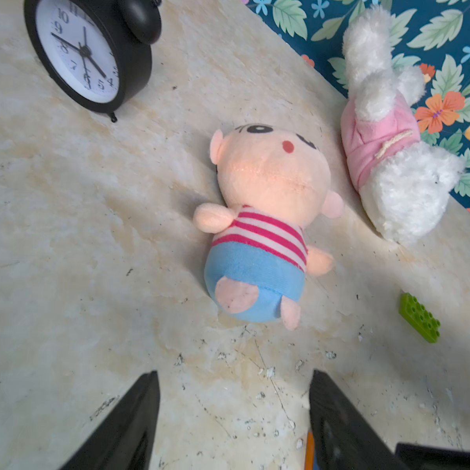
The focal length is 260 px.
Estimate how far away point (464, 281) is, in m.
0.462
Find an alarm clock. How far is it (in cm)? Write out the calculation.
Pixel: (93, 38)
Opposite edges: (41, 61), (151, 61)
Size in pixels = 151 - 41 = 110 px
True size: about 9.3 cm
Depth = focal length * true size / size in pixels = 260 * 9.3 / 110 = 22.0 cm
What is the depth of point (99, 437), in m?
0.065
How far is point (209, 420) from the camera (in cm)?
20.2
